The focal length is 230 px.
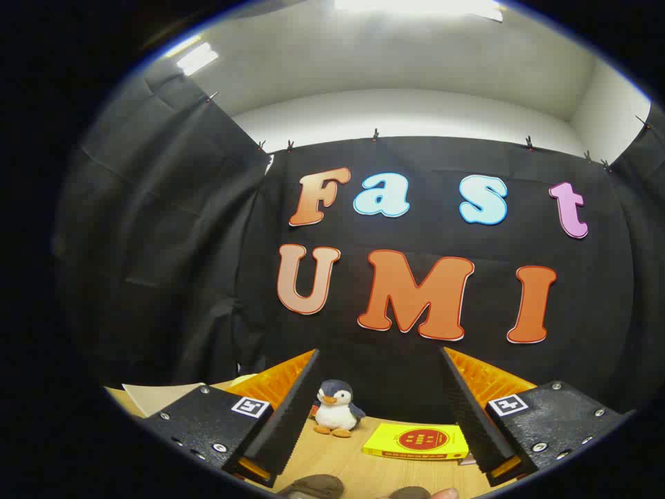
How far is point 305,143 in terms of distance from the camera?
146.8 centimetres

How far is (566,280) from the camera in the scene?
464 millimetres

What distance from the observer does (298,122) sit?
1.662m

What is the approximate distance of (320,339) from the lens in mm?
838

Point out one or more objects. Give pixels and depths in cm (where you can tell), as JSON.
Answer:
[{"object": "small plush penguin", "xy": [337, 409], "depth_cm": 47.8}, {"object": "pale flat panel", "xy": [157, 396]}, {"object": "wooden table", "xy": [348, 457]}]

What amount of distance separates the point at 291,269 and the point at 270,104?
2.345 m

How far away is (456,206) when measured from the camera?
765 mm

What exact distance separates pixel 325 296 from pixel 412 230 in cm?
44.9

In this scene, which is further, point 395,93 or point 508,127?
point 395,93

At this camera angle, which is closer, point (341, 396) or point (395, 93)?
point (341, 396)

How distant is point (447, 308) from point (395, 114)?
1.456 meters

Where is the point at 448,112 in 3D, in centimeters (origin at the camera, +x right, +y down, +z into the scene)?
(71.0, -109.9, 113.2)

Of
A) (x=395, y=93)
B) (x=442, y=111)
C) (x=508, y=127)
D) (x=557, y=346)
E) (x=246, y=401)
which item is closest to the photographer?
(x=246, y=401)

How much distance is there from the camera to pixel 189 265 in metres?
0.967

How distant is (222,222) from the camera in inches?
45.80

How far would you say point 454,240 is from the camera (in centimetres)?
72.5

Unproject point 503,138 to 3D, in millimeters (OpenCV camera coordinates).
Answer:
(961, -802, 912)

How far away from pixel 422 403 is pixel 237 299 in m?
1.005
